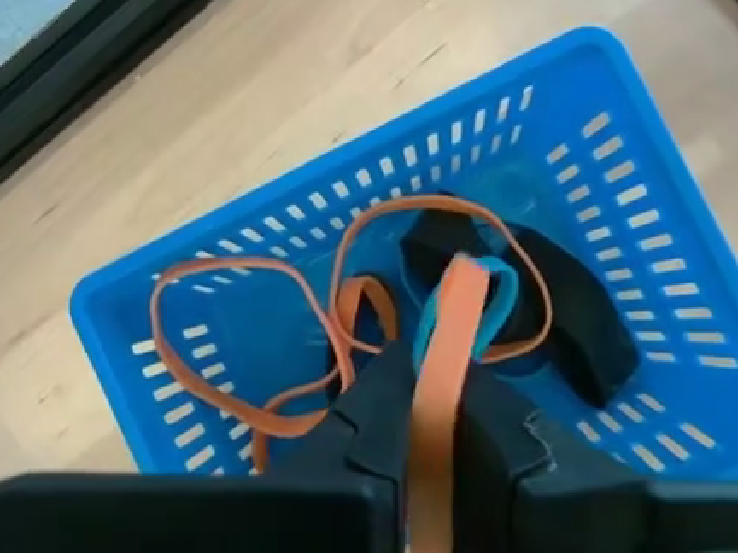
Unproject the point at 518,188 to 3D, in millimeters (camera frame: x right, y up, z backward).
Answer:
(50, 29, -185)

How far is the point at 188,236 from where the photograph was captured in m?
0.140

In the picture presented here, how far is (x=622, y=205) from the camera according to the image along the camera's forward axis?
0.153 m

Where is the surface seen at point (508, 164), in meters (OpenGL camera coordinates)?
(0.046, 0.037, -0.184)

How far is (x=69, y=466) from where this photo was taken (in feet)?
0.656

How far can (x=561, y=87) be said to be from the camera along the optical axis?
0.147 meters

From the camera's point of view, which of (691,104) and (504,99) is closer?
(504,99)

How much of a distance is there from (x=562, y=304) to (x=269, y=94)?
4.85 inches

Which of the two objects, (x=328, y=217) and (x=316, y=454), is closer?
(x=316, y=454)

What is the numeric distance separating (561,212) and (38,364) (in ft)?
0.635

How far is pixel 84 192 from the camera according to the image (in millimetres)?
202

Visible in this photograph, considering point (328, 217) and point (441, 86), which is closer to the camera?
point (328, 217)

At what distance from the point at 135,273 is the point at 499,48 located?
0.140 m

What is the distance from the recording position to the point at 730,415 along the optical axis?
0.463 feet

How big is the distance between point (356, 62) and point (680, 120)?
0.112m

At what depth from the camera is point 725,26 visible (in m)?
0.185

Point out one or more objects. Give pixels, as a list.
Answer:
- held orange band [443,342]

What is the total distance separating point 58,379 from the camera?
0.201 meters
